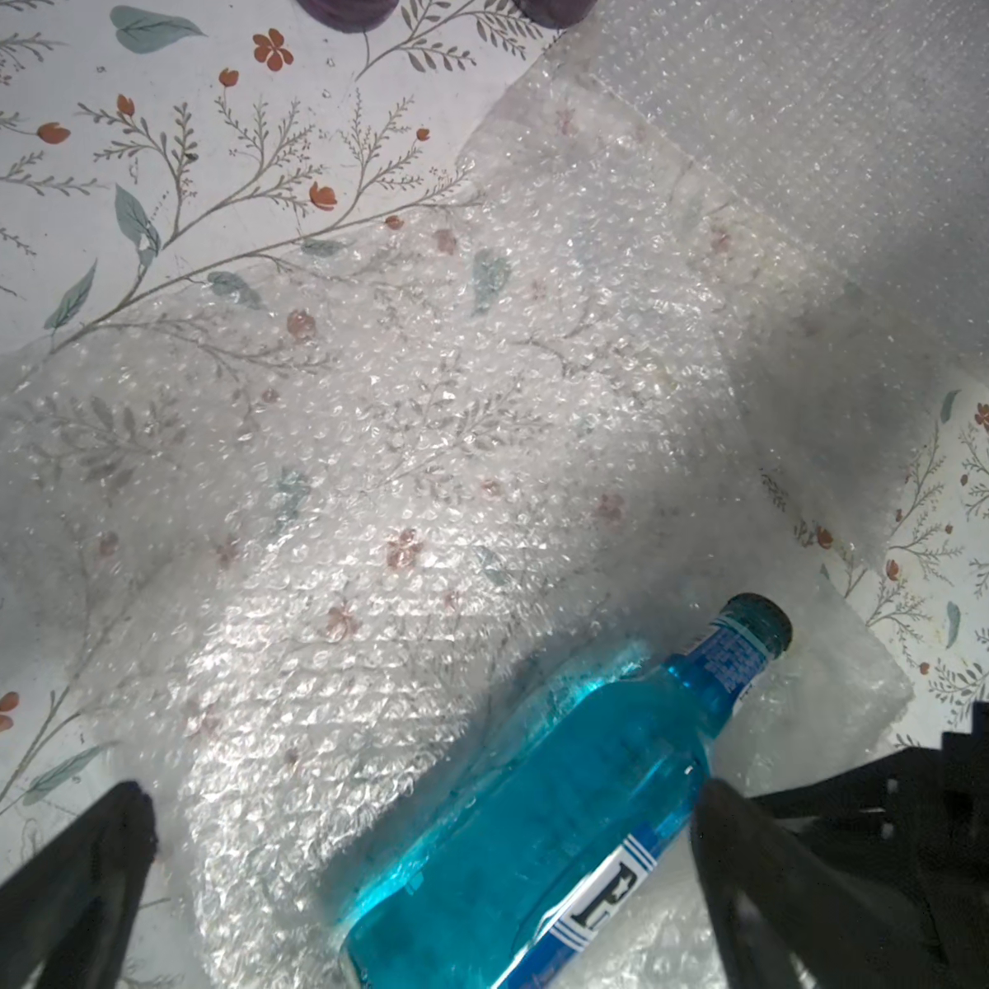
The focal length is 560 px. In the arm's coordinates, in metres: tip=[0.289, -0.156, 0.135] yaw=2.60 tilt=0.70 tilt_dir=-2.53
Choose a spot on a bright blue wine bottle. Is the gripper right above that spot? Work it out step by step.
Bright blue wine bottle: pixel (535, 860)
Going straight down, the gripper lands at: (313, 690)
Error right in the picture ≈ 0.066 m
Error up in the picture ≈ -0.046 m
Picture right, in the arm's axes = (cos(yaw), sin(yaw)) = (cos(2.60), sin(2.60)) = (-0.857, 0.516)
Picture up, in the arm's axes = (-sin(yaw), cos(yaw)) = (-0.516, -0.857)
Move = error right × picture right + error up × picture up = 0.066 × (-0.857, 0.516) + (-0.046) × (-0.516, -0.857) = (-0.033, 0.073) m
Target = tip + move = (0.289, -0.156) + (-0.033, 0.073) = (0.256, -0.083) m
Length of the move = √((-0.033)² + 0.073²) = 0.080 m
Lined up (within 0.02 m)? 0.080 ≥ 0.02, so no
